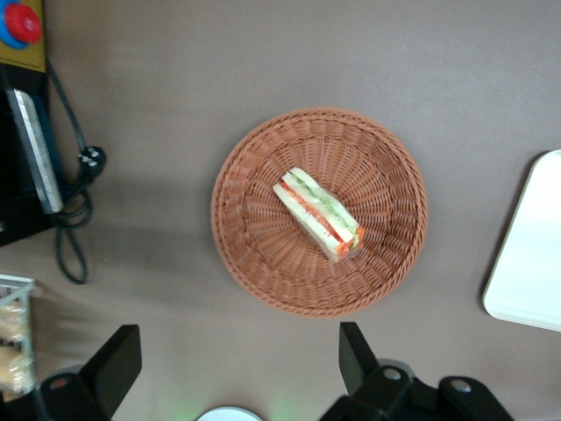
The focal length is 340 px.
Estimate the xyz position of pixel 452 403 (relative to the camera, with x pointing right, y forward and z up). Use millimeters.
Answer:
(46, 92, -51)

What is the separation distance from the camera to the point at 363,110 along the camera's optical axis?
1.572ft

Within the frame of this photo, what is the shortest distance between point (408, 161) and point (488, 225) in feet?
0.598

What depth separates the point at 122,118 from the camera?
49.9 cm

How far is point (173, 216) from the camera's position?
0.531 meters

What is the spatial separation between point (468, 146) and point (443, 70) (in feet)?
0.369

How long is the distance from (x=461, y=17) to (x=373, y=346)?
504 mm

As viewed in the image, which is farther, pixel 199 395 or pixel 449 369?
pixel 199 395

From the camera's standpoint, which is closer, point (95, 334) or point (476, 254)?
point (476, 254)

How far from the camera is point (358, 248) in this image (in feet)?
1.684

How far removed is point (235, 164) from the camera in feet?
1.480

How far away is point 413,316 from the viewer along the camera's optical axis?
55.1 cm

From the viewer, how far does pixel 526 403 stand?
0.575 meters

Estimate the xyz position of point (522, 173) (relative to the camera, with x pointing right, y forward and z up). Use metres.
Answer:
(0.347, 0.489, 0.061)

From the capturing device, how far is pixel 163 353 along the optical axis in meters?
0.592

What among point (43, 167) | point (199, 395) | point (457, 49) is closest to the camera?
point (43, 167)

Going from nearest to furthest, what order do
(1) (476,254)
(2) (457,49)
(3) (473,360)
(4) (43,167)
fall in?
(4) (43,167) → (2) (457,49) → (1) (476,254) → (3) (473,360)

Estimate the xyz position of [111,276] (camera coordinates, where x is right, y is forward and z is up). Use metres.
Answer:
(-0.284, 0.562, -0.102)

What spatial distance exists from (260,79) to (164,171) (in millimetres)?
197

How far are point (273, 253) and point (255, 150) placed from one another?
0.524 ft

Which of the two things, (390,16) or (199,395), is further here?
(199,395)

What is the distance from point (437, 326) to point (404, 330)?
0.054m

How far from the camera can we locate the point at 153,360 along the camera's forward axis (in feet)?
1.955
